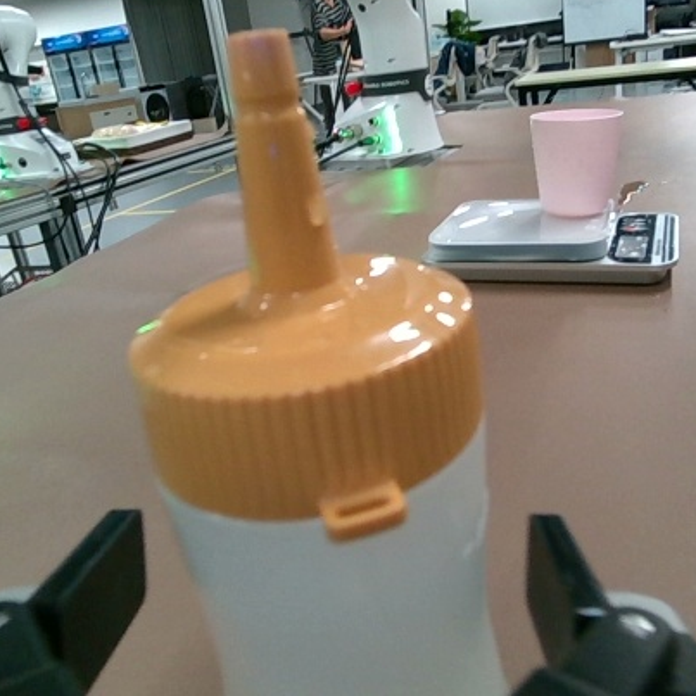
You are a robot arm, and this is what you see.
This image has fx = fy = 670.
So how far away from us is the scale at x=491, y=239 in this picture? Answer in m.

Around 0.544 meters

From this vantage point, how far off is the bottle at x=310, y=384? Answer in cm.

Around 8.0 centimeters

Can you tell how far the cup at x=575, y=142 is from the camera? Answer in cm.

Around 53.8 centimeters

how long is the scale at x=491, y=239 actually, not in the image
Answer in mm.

Around 197 millimeters

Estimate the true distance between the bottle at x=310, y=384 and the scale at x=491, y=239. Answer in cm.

Around 47.6 centimeters

